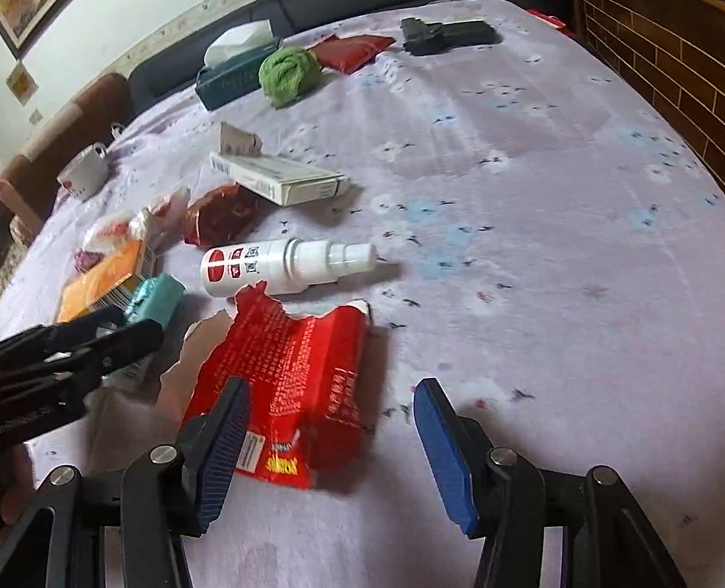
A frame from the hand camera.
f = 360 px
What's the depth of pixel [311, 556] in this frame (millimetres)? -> 114
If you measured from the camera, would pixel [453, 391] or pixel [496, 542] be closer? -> pixel [496, 542]
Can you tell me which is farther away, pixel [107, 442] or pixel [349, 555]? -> pixel [107, 442]
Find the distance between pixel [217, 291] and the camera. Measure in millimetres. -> 194
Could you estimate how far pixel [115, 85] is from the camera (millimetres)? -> 1433
